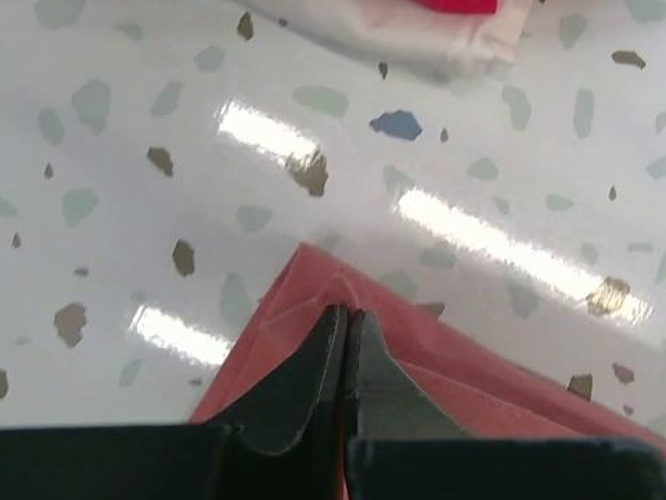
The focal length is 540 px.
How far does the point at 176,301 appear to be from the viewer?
215 millimetres

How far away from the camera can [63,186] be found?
0.212 meters

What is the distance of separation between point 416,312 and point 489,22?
11.0cm

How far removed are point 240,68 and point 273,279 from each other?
8.1cm

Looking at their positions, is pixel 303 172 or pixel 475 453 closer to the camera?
pixel 475 453

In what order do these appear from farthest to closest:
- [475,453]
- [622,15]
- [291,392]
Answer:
[622,15] > [291,392] > [475,453]

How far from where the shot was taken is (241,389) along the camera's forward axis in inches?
8.57

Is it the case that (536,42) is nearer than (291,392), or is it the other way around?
(291,392)

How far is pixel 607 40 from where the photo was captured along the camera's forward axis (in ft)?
0.658

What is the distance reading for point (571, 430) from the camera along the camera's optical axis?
21.4cm

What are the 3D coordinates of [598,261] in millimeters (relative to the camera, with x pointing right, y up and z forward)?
(107, -5, 209)

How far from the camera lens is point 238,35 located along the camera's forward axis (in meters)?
0.204

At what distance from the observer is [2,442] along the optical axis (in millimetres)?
35

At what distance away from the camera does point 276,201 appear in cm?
21.0

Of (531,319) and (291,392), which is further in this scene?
(531,319)

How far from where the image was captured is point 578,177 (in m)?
0.206

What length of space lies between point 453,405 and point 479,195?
0.274ft

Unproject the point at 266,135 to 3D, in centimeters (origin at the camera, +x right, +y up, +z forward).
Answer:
(-2.5, 4.4, 20.8)

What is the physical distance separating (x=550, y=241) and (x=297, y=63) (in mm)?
121

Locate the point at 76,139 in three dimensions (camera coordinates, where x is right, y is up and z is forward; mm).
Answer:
(-96, 42, 210)

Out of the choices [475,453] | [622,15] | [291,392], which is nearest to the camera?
[475,453]

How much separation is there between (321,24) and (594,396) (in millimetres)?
181

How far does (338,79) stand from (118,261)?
10.9 centimetres
